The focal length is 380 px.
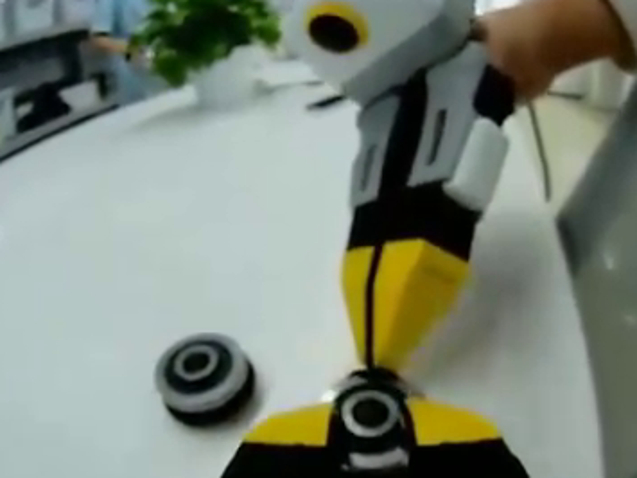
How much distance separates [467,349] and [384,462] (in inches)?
3.05

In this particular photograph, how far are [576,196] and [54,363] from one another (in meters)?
0.38

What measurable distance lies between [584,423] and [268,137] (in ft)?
1.61

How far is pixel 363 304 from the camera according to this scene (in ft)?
0.47

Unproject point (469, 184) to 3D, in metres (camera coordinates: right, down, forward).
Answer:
(0.051, -0.019, 0.122)

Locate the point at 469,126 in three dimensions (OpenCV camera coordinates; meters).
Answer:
(0.053, -0.040, 0.124)

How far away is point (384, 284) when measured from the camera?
132 mm

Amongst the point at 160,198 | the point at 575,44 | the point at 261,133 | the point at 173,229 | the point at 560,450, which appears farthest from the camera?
the point at 261,133

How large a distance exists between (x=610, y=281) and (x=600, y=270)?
0.01m

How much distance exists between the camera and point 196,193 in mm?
366

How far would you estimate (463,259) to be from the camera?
0.423 feet

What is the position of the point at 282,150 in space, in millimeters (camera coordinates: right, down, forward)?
(-45, -108, 455)

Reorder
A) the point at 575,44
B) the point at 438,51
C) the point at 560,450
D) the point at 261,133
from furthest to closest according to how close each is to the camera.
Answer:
the point at 261,133 > the point at 575,44 > the point at 438,51 > the point at 560,450

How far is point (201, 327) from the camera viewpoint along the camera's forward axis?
0.650 ft

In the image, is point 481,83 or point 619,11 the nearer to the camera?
point 481,83

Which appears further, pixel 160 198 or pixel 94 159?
pixel 94 159

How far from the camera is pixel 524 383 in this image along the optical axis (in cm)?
14.1

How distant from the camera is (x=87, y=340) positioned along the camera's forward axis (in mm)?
192

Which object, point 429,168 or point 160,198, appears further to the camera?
point 160,198

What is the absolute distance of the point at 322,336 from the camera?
18.5cm

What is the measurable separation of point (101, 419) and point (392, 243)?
15.6 centimetres

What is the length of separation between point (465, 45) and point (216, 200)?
26.4cm

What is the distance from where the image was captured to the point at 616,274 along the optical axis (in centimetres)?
19.4
